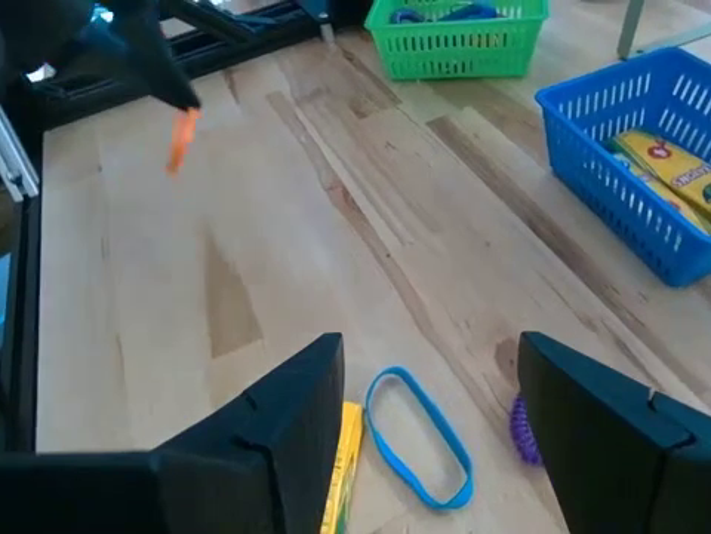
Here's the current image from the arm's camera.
camera to the green plastic basket at (462, 49) distance pls
I need it in centimetres.
That's 41.6 centimeters.

Is my end effector aligned on the green plastic basket at (462, 49) inside 5 centimeters? Reply YES or NO.
NO

how far is the blue basket at (659, 94) off the gripper centerline, left or right, in centimetres?
Best guess: 17.7 centimeters to the right.

In gripper-forward terms, how far away is the blue basket at (659, 94) from the tips, in centimetres?
Approximately 26.6 centimeters.

